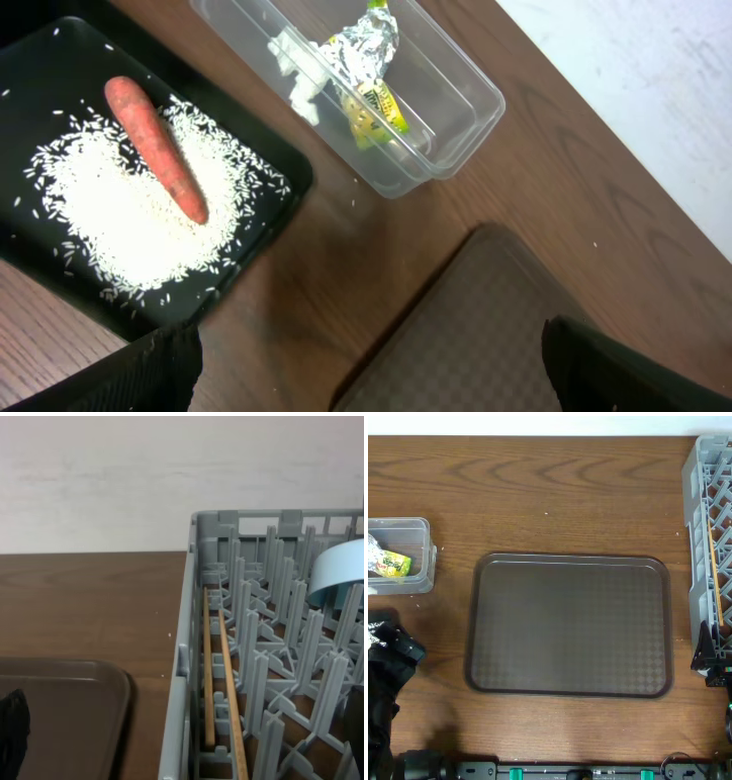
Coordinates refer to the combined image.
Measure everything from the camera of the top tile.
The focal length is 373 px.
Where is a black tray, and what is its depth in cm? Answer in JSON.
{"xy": [286, 182], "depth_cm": 34.7}
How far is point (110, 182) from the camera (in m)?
0.291
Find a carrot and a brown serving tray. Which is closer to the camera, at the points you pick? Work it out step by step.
Carrot: at (155, 160), depth: about 29.0 cm
Brown serving tray: at (503, 332), depth: about 38.9 cm
Compare the depths: 29.0 < 38.9
Answer: carrot
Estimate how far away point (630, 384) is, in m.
0.065
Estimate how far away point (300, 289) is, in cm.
32.7
